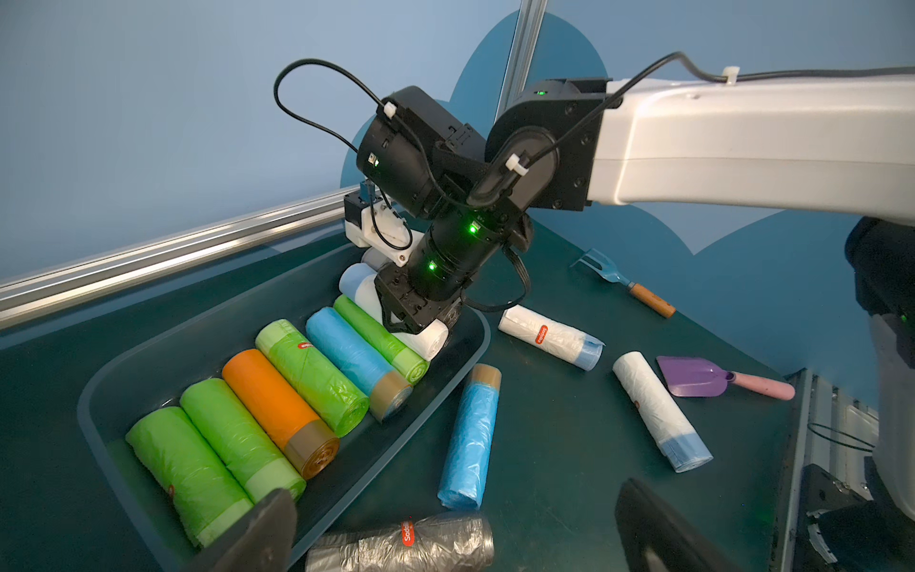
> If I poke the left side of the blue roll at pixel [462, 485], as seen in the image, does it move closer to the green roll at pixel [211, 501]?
no
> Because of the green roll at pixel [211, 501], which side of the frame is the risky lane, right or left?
left
